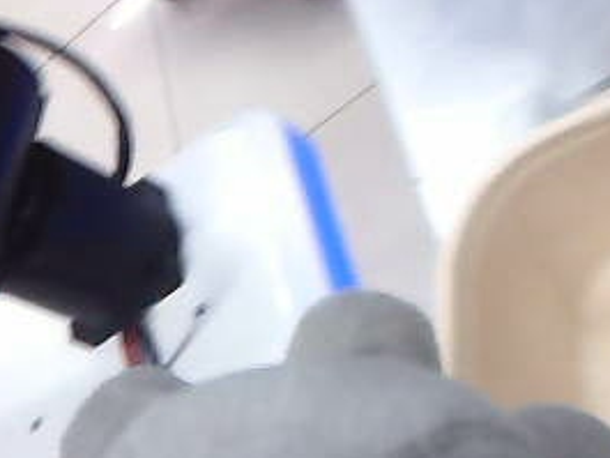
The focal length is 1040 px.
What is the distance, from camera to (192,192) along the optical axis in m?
0.439

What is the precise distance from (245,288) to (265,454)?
314mm

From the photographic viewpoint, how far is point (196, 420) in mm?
88

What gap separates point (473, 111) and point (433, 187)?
0.029m

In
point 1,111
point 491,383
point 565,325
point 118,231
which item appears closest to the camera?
point 491,383

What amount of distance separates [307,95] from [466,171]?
1282 millimetres

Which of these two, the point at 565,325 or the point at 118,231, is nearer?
the point at 565,325

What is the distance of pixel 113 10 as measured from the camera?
6.923 feet

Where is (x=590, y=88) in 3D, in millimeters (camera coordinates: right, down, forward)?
(85, -42, 306)

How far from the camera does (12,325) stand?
0.484 m

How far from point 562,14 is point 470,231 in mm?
80

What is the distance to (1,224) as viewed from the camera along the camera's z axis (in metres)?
0.349

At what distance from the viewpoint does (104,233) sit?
393 millimetres

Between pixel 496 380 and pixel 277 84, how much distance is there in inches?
56.67

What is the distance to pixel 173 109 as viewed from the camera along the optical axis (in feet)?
6.052

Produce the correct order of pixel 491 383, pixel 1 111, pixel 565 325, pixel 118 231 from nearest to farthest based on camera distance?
pixel 491 383 < pixel 565 325 < pixel 1 111 < pixel 118 231

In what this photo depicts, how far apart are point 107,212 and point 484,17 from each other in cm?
15.9

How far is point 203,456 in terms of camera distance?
0.274ft

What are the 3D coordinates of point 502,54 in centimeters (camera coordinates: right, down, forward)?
(6.7, -6.0, 35.4)

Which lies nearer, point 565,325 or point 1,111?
point 565,325

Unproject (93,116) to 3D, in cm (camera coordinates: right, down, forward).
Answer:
(-38.7, -20.7, 200.7)

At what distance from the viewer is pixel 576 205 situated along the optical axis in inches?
10.86
